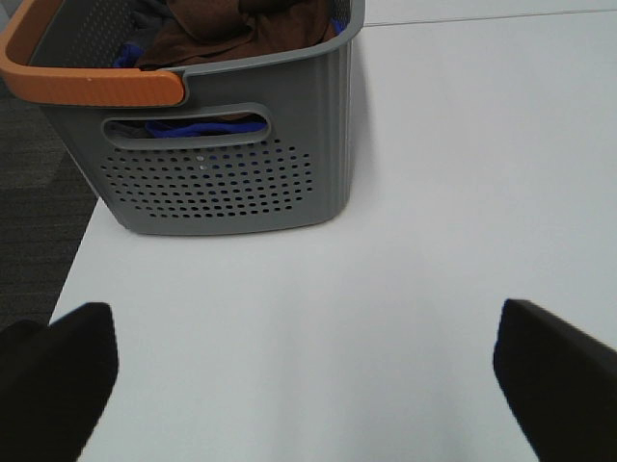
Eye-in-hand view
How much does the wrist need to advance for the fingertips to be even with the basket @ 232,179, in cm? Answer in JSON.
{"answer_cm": 26.8}

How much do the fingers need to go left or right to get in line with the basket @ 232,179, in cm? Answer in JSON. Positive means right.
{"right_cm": -5.6}

